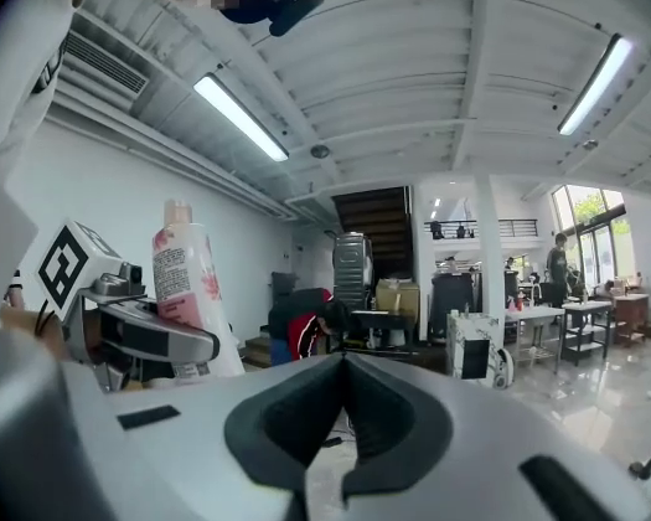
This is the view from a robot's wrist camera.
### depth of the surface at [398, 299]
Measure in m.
Maybe 2.338 metres.

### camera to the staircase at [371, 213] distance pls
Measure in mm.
It's 3634 millimetres away.

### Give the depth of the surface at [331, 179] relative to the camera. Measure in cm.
Around 301.8 centimetres.

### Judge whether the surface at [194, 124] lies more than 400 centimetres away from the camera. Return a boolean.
False

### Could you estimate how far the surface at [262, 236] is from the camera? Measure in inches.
It's roughly 147.7 inches from the lens.

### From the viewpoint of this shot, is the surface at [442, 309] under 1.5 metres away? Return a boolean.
False

